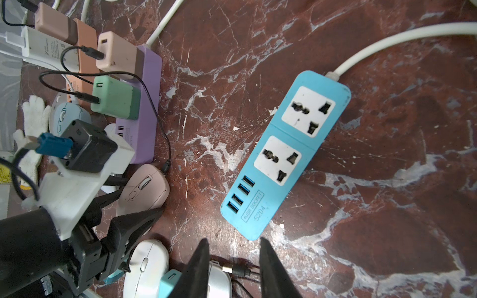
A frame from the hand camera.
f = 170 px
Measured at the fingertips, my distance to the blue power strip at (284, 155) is 9.2 centimeters.
